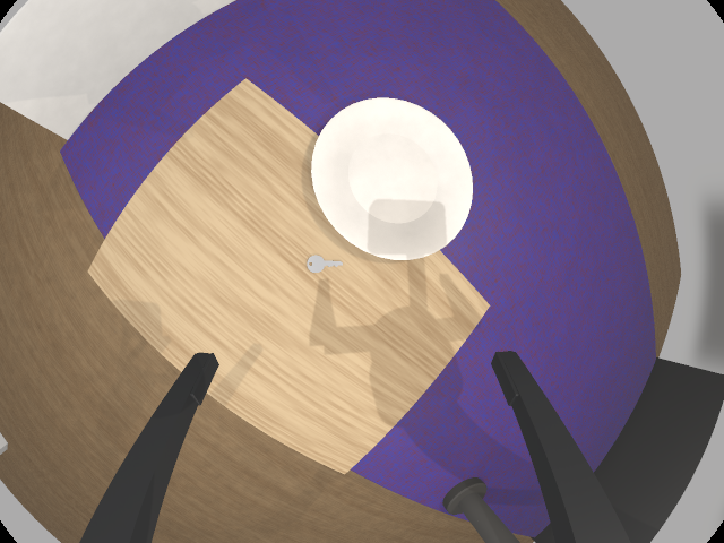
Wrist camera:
What lateral offset separates the plate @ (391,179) from the gripper's fingertips? (Unit: cm) Answer: 3.9 centimeters to the right
As viewed from the wrist camera, by how much is the plate above or below the gripper's line? (Unit: cm) Answer: 1.3 centimeters up
which direction should the robot hand go, and how much, to face pixel (472,109) straight on
(Unit: cm) Answer: 17.3 centimeters to the right, then 11.8 centimeters up
